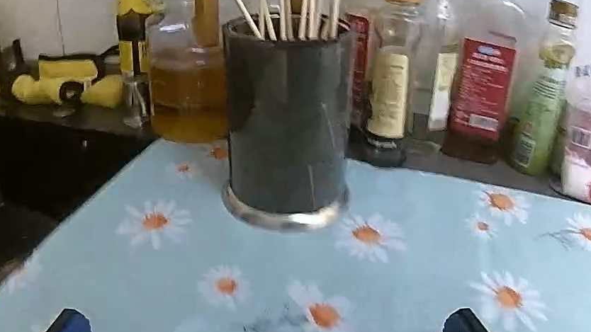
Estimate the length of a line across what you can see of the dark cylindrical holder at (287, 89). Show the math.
True size ≈ 9.4 cm
Opposite edges: (229, 122), (348, 126)
Size in the image = √((348 - 229)² + (126 - 122)²) = 119 px
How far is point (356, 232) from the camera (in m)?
0.37
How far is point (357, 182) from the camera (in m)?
0.43
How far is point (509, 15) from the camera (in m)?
0.38
